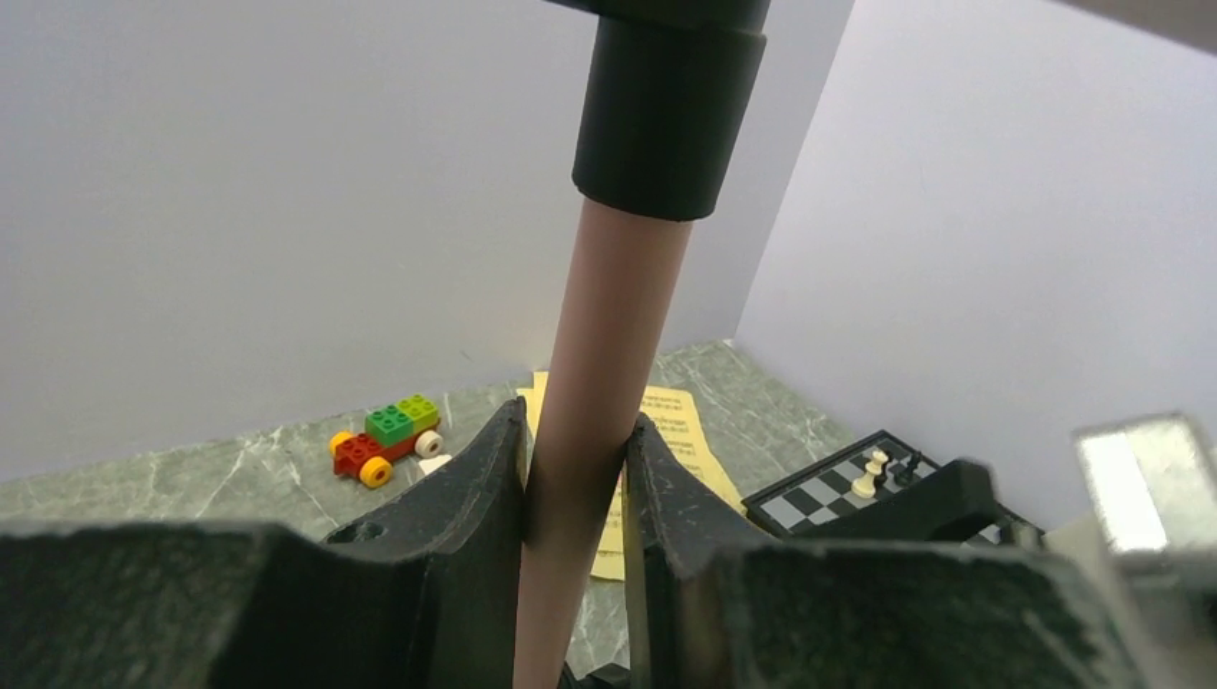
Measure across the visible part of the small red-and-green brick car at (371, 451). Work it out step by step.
Physical size ≈ 10.7 cm
Edge pixels: (335, 471), (438, 415)
Size in the image = √((438 − 335)² + (471 − 415)²) = 117 px
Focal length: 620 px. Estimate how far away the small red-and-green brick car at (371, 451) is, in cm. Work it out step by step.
Distance from the camera = focal length × physical size ÷ size in the image = 620 × 10.7 ÷ 117 = 56.7 cm
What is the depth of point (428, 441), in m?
0.613
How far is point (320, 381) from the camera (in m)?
0.630
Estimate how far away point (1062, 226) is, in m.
0.654
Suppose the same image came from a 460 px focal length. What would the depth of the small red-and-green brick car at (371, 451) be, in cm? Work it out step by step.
Distance from the camera = focal length × physical size ÷ size in the image = 460 × 10.7 ÷ 117 = 42.1 cm
